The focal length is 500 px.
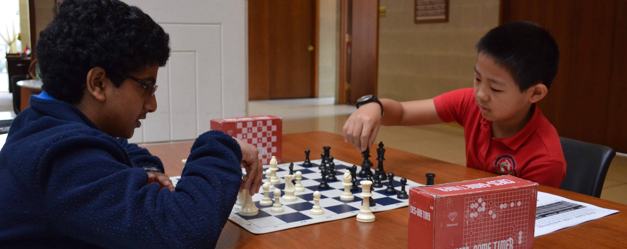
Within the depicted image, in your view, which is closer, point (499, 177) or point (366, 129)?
point (499, 177)

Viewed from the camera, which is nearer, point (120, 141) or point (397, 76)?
point (120, 141)

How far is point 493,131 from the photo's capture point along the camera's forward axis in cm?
166

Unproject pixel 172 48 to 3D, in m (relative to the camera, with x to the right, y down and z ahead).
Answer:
(-0.74, -0.40, 2.67)

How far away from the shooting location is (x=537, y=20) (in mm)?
5094

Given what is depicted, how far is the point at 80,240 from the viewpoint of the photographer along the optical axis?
2.77 ft

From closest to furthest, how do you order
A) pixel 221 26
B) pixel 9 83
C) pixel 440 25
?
pixel 221 26
pixel 440 25
pixel 9 83

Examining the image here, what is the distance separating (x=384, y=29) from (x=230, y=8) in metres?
4.63

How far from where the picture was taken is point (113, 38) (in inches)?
34.4

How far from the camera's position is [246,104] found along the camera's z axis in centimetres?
300

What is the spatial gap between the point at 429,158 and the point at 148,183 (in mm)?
1015

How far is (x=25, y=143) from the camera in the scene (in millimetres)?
797

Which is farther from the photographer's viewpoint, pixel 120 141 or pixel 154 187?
pixel 120 141

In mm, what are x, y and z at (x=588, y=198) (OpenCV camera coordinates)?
(691, 186, 1269)

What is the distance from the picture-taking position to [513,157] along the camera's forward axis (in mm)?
1523

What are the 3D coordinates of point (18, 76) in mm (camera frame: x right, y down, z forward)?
(-2918, -470, 5000)

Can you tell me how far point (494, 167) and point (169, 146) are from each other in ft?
3.77

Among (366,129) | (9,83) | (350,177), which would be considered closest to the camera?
(350,177)

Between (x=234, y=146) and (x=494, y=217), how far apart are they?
49 centimetres

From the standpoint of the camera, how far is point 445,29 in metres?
6.07

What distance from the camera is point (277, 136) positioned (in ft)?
5.42

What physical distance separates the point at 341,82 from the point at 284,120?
1.91 metres

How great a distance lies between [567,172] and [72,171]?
1435 mm
